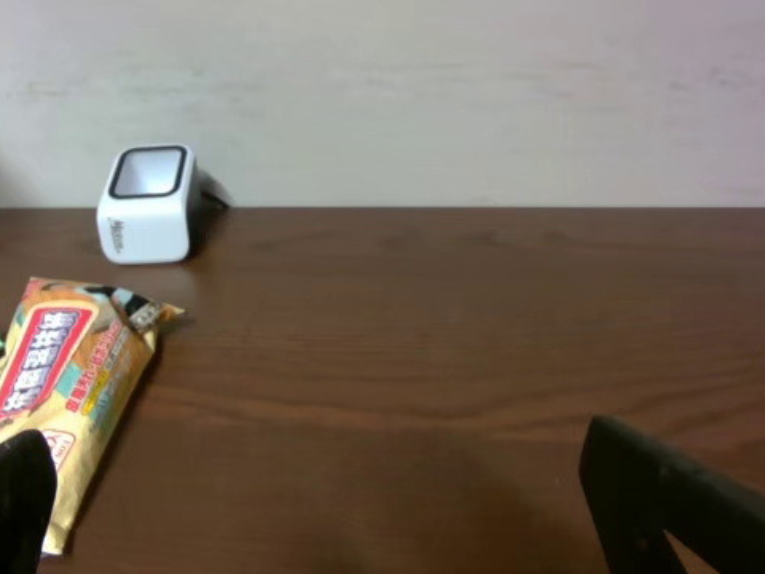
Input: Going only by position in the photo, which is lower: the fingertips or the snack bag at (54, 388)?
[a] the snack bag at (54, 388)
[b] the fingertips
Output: [b]
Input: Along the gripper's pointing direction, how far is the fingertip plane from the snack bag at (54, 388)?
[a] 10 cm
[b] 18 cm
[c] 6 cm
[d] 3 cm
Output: [b]
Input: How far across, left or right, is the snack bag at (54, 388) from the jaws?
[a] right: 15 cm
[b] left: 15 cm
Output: [b]
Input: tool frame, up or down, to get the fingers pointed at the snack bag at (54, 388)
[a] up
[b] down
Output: [b]
